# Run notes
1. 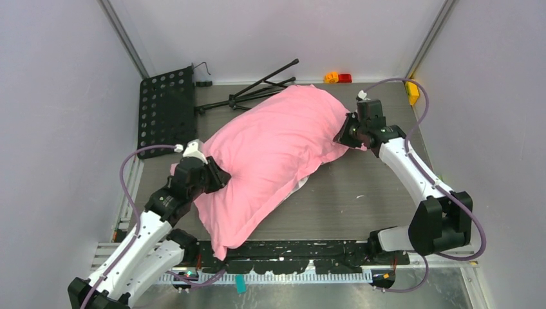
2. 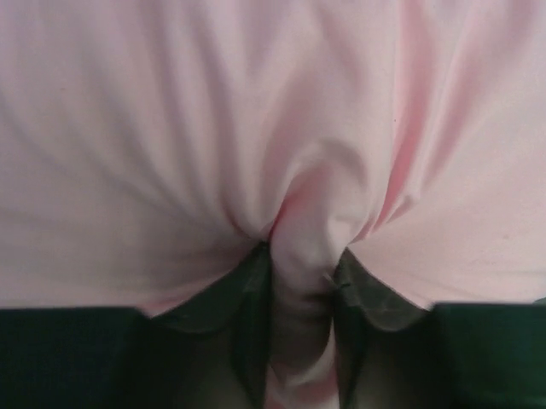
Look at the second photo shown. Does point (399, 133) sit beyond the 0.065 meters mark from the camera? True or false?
true
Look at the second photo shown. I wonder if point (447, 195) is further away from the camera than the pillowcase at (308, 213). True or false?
true
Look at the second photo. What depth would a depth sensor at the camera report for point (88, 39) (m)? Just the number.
0.126
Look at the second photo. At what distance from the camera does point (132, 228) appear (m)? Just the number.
0.142
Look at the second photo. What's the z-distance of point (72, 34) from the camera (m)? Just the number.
0.126
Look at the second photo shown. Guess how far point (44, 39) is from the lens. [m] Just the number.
0.126
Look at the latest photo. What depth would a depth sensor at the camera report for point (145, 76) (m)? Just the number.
0.130
